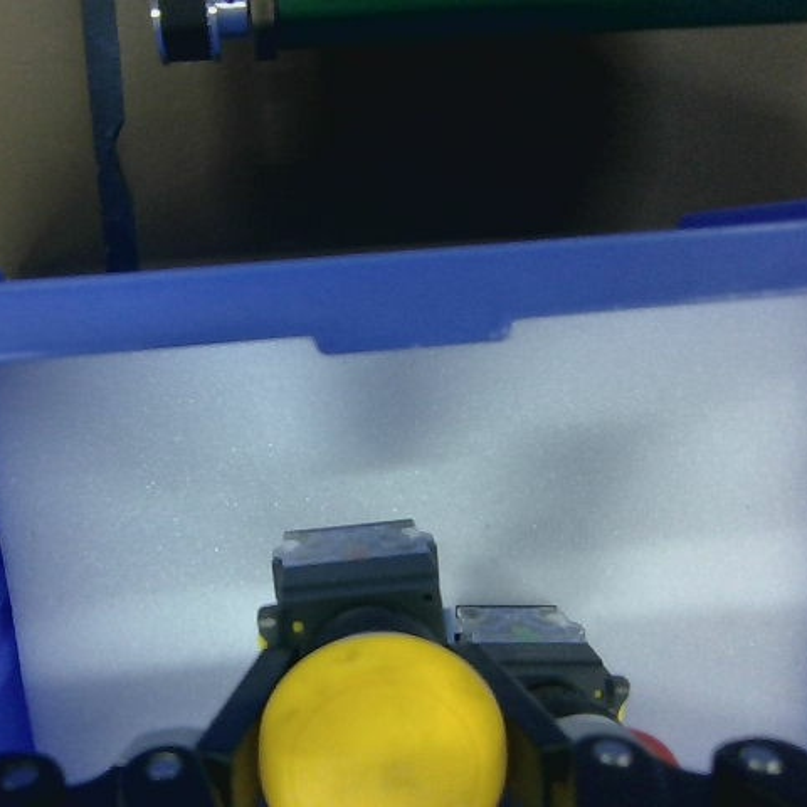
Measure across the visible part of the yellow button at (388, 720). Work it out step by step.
Physical size ≈ 3.5 cm
Edge pixels: (263, 720), (501, 720)
Size in the image = 501 - 263 = 238 px
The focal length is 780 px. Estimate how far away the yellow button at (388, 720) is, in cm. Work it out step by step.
Distance = focal length * physical size / size in the image = 780 * 3.5 / 238 = 11.5 cm
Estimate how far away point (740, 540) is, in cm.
24.7
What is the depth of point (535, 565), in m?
0.244
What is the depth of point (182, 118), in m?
0.242
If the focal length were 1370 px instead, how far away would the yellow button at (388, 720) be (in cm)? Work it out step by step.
Distance = focal length * physical size / size in the image = 1370 * 3.5 / 238 = 20.1 cm
